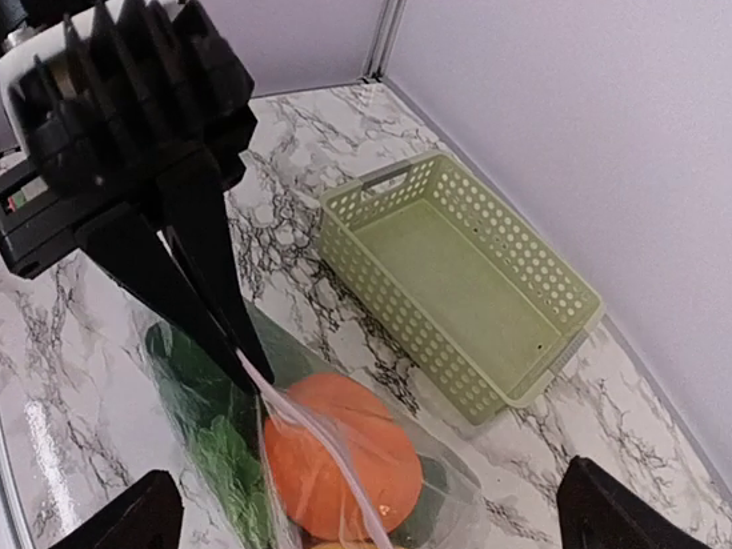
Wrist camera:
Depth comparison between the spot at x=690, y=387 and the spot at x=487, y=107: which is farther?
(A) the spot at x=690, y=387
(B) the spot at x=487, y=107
B
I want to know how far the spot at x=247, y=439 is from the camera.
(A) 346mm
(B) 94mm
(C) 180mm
C
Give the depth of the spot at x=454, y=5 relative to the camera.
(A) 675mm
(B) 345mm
A
